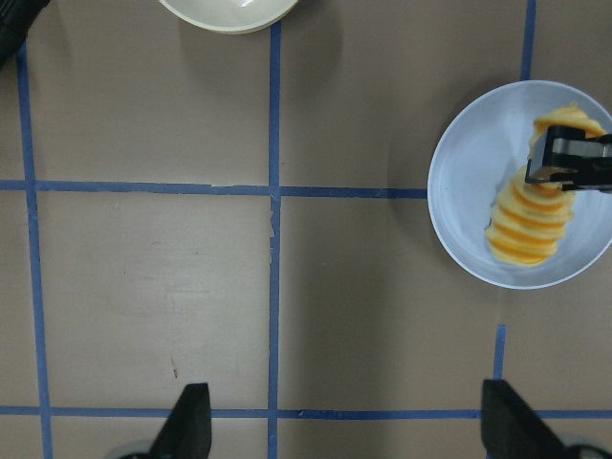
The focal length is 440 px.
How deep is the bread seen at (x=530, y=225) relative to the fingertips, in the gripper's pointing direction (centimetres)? approximately 25.9 centimetres
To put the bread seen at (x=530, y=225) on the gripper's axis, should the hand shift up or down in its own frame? up
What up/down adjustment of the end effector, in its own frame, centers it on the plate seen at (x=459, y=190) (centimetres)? 6.5 centimetres up
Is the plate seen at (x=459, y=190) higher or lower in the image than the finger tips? higher
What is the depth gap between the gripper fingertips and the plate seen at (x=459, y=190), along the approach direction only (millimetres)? approximately 295 millimetres
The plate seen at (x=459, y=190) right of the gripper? yep
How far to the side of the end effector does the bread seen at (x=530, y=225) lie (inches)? 7.5 inches right
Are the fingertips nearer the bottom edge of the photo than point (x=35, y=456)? nope
